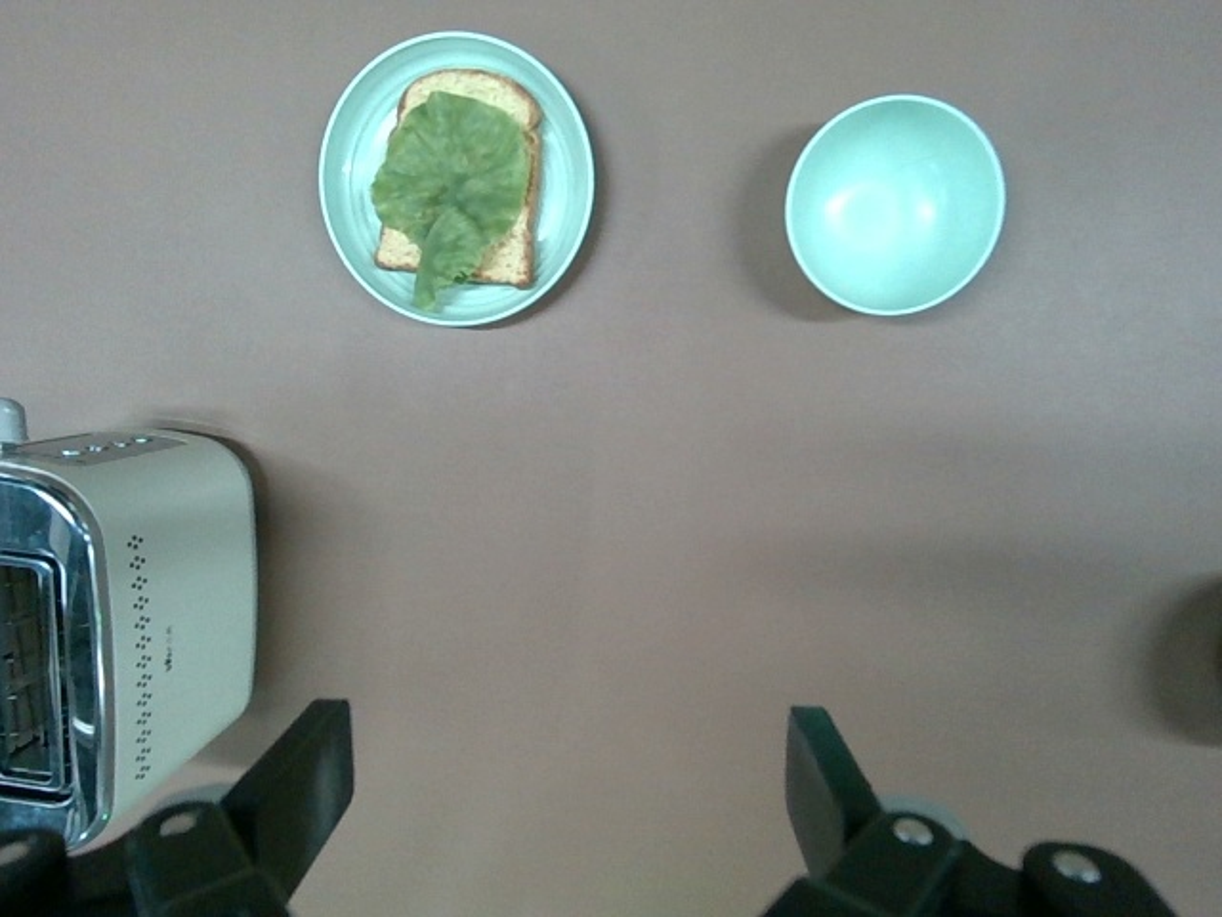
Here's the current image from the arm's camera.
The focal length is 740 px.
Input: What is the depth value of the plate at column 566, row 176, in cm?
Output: around 52.6 centimetres
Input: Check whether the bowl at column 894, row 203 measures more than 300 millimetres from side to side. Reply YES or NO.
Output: NO
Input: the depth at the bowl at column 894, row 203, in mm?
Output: around 504 millimetres
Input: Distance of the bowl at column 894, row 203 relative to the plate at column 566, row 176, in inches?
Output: around 9.0 inches
